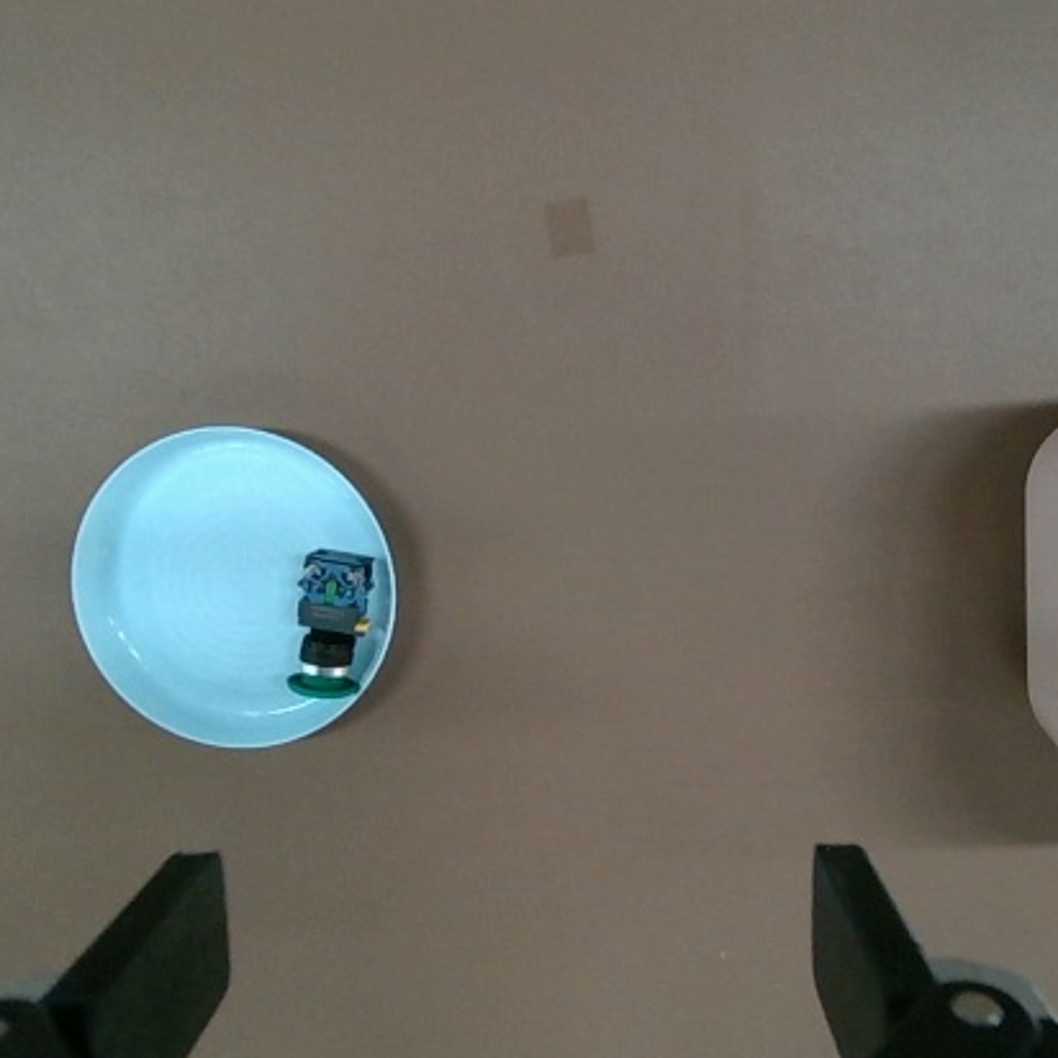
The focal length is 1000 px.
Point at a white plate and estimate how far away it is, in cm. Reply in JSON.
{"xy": [201, 530], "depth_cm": 56.8}
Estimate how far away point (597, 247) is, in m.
0.541
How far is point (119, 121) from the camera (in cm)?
54.2
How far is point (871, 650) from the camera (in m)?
0.564
